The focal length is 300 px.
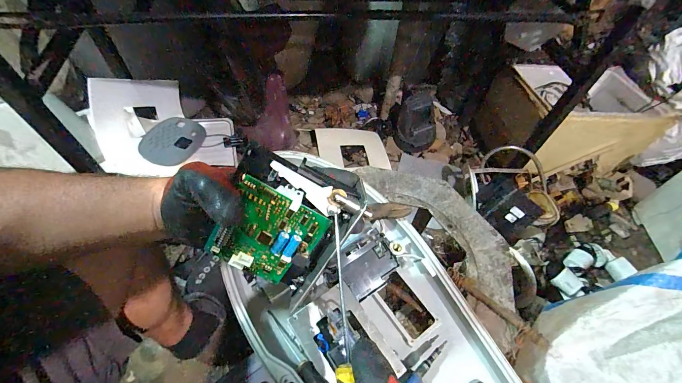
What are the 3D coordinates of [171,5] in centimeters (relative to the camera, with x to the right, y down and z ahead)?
(-26.2, -28.8, 46.3)

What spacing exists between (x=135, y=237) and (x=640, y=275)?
696mm

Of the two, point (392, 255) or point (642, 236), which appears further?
point (642, 236)

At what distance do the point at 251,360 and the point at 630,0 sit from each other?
3.615 feet

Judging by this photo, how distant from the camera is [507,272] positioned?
504 mm

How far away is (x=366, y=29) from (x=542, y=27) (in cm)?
61.6

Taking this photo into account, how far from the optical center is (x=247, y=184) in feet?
0.735

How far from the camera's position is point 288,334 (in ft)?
1.403

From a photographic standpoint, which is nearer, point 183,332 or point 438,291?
point 438,291

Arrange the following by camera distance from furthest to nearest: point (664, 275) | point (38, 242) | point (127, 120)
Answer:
point (127, 120)
point (664, 275)
point (38, 242)

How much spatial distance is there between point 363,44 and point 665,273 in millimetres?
1110

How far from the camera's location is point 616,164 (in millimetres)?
1027

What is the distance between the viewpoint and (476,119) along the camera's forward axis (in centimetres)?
118.4

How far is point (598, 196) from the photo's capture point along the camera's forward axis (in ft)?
3.343

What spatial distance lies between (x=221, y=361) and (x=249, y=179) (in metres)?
0.685

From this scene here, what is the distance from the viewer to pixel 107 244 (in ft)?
0.931

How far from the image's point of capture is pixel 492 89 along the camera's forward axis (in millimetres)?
1124

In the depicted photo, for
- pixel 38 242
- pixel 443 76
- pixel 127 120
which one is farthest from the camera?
pixel 443 76

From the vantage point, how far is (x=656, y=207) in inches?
36.17

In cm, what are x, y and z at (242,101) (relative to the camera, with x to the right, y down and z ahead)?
(-34.3, -31.3, 103.7)

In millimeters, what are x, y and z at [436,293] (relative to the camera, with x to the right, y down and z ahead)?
(147, 156, 459)

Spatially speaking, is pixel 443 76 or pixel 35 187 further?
pixel 443 76

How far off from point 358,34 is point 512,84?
1.959 ft
